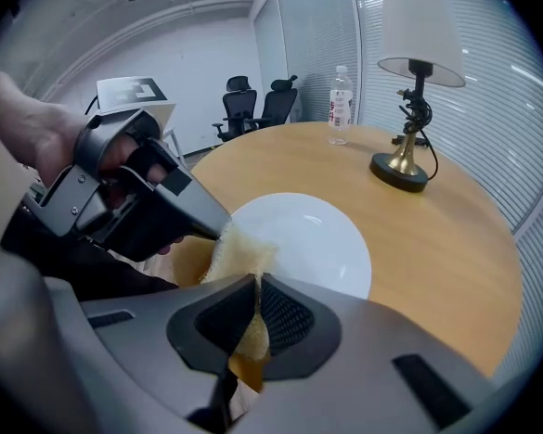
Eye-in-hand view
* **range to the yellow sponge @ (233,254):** 12.3 cm
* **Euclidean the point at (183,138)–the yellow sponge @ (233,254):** 333.1 cm
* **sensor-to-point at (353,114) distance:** 76.9 cm
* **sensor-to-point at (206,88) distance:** 186.6 cm
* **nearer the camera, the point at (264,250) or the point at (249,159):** the point at (264,250)
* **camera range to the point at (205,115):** 222.1 cm
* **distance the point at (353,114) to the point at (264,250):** 114.5 cm
